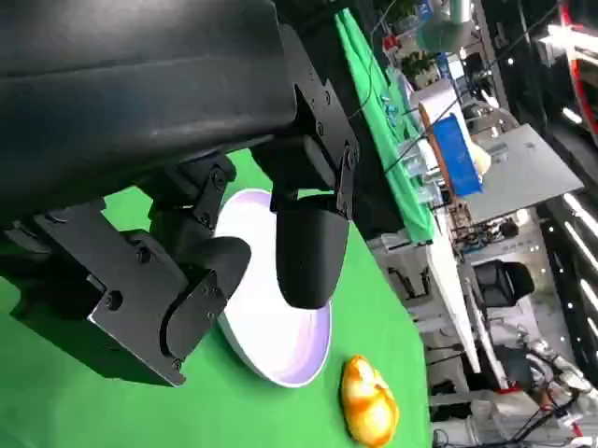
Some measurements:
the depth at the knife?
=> The camera can't see the knife from here.
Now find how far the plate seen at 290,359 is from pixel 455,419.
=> Best guess: 2.77 m.
